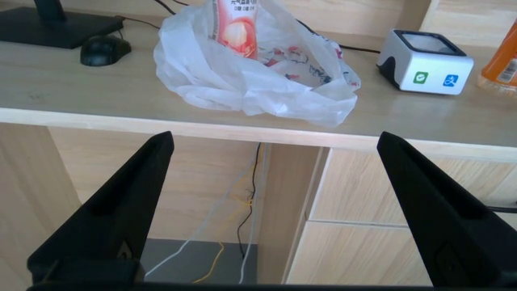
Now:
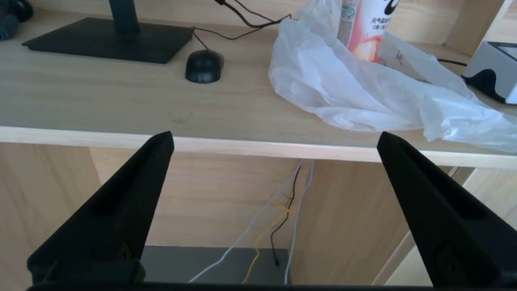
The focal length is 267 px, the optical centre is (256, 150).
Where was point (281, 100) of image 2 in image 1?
[159, 82]
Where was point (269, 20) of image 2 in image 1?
hidden
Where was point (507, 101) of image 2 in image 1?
[401, 88]
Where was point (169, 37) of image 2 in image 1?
[93, 26]
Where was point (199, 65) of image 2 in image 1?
[94, 50]
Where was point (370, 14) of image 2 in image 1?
out of view
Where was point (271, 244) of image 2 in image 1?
[237, 239]
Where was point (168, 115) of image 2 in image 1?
[32, 91]
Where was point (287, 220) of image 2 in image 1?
[250, 214]
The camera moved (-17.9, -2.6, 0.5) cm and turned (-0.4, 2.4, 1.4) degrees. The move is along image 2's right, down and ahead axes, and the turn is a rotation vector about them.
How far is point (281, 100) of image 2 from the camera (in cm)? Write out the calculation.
In image 1: (159, 82)
Lens distortion: small
Corrected for the turn = (159, 82) rotated by (0.4, -2.4, -1.4) degrees = (144, 81)
Shift in x = 144 - 281 = -137 px
Pixels from centre = 144 - 256 = -112 px
Depth = (focal length · move right - pixels from centre · move ahead) / shift = (267 · (-17.9) - (-112) · 0.5) / (-137) = (-4779.3 - (-56)) / (-137) = -4723.3 / (-137) = 34.5 cm
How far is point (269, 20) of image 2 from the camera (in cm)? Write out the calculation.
In image 1: hidden, so can't triangulate
Depth by eye ≈ 64.4 cm
